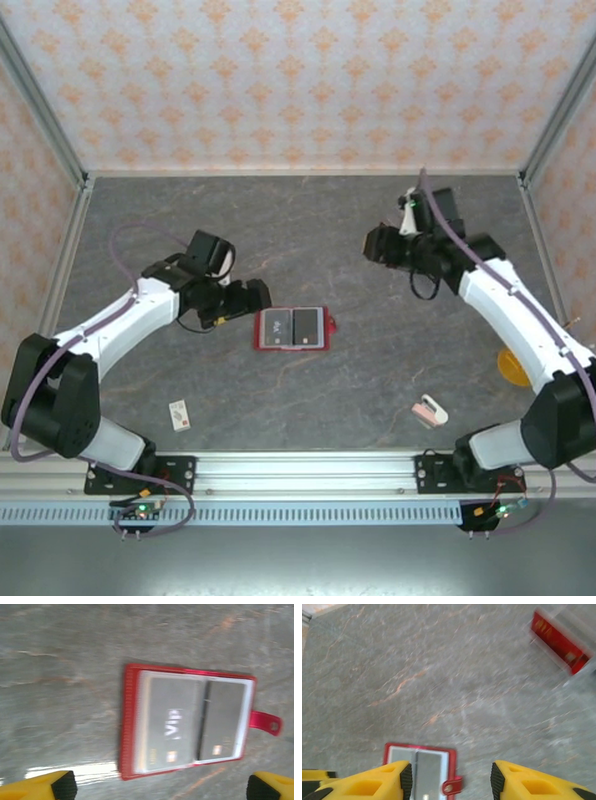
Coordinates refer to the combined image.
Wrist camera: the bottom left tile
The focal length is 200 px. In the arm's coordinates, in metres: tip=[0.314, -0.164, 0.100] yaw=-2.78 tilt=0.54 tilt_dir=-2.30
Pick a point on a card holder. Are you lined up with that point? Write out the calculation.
Card holder: at (130, 721)
Going straight down, the gripper lands at: (113, 728)
Offset right in the picture ≈ 0.013 m
Offset up in the picture ≈ 0.006 m
Picture right, in the arm's axes = (cos(yaw), sin(yaw)) = (cos(-2.78), sin(-2.78)) = (-0.935, -0.354)
Picture up, in the arm's axes = (-sin(yaw), cos(yaw)) = (0.354, -0.935)
Move = offset right * picture right + offset up * picture up = 0.013 * (-0.935, -0.354) + 0.006 * (0.354, -0.935) = (-0.010, -0.010) m
Goal = tip + move = (0.314, -0.164) + (-0.010, -0.010) = (0.304, -0.174) m
Length of the move = sqrt((-0.010)^2 + (-0.010)^2) = 0.014 m
Lined up (within 0.02 m)? 0.014 < 0.02, so yes
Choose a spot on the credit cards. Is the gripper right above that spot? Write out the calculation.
Credit cards: at (171, 724)
Going straight down, the gripper lands at: (113, 728)
Offset right in the picture ≈ 0.053 m
Offset up in the picture ≈ -0.002 m
Picture right, in the arm's axes = (cos(yaw), sin(yaw)) = (cos(-2.78), sin(-2.78)) = (-0.935, -0.354)
Picture up, in the arm's axes = (-sin(yaw), cos(yaw)) = (0.354, -0.935)
Move = offset right * picture right + offset up * picture up = 0.053 * (-0.935, -0.354) + (-0.002) * (0.354, -0.935) = (-0.050, -0.017) m
Goal = tip + move = (0.314, -0.164) + (-0.050, -0.017) = (0.264, -0.181) m
Length of the move = sqrt((-0.050)^2 + (-0.017)^2) = 0.053 m
Lined up (within 0.02 m)? 0.053 >= 0.02, so no
